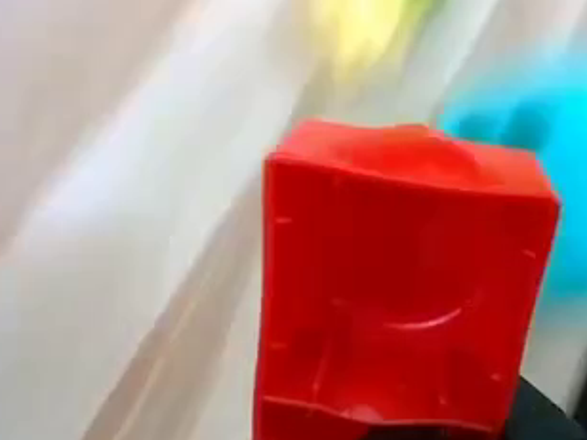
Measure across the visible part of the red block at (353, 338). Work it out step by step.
Physical size: about 3.4 cm
Edge pixels: (261, 316), (520, 380)
Apparent size = sqrt((520 - 261)^2 + (380 - 316)^2) = 267 px
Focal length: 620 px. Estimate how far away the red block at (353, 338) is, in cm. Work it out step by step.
Depth = focal length * physical size / apparent size = 620 * 3.4 / 267 = 7.9 cm
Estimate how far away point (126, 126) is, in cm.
17.8
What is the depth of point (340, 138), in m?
0.080
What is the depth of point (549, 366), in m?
0.287
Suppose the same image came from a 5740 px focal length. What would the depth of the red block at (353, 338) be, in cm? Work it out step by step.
Depth = focal length * physical size / apparent size = 5740 * 3.4 / 267 = 73.1 cm
